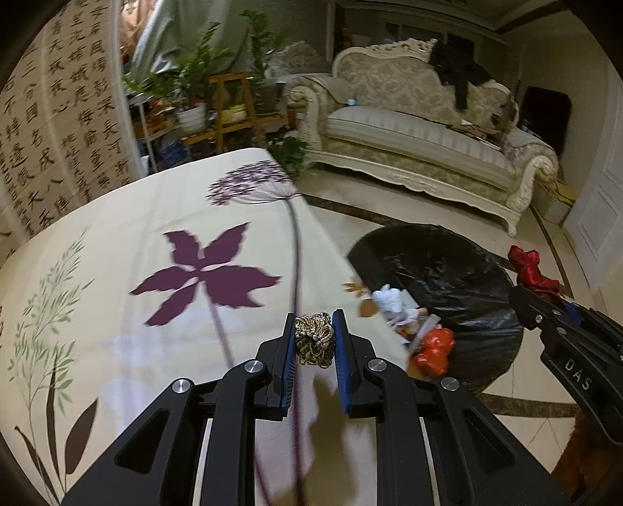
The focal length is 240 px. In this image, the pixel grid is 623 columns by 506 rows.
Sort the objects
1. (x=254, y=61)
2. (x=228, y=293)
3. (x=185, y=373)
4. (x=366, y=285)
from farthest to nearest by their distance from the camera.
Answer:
(x=254, y=61)
(x=366, y=285)
(x=228, y=293)
(x=185, y=373)

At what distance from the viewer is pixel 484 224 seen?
1324 mm

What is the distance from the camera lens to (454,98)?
51.85 inches

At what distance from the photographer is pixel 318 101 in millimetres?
1271

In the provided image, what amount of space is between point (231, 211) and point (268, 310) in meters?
0.134

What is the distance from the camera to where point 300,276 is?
7.33 inches

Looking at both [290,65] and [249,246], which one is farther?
[290,65]

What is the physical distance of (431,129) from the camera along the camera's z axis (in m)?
1.161

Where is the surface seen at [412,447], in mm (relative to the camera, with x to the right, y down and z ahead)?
(24, 46, 42)

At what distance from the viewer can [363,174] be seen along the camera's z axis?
5.409 ft

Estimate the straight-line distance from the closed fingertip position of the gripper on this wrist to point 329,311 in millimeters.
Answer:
35

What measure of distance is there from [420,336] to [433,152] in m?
1.275

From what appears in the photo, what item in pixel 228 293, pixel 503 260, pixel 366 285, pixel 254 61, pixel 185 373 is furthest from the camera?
pixel 503 260

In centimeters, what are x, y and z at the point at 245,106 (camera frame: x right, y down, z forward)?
(-35.1, -79.4, 100.1)

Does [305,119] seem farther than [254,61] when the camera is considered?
Yes

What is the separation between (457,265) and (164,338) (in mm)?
429

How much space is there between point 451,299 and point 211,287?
0.315m

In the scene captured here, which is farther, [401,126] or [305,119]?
[305,119]

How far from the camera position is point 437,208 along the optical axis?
1.402m

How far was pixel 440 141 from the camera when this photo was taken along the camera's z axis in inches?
44.48

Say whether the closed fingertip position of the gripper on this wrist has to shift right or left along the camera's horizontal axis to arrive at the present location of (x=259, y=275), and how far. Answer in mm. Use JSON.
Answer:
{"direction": "left", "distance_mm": 44}

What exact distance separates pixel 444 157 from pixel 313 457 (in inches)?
58.75

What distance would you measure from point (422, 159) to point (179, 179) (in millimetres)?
1367

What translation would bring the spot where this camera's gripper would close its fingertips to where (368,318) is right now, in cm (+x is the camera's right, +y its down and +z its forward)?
(3.8, 0.5, 3.0)

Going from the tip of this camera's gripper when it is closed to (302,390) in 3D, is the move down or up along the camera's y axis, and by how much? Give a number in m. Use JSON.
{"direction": "down", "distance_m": 0.041}

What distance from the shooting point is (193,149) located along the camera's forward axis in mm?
1256

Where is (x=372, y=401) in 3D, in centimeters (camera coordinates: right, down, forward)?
(1.8, 4.4, 6.4)
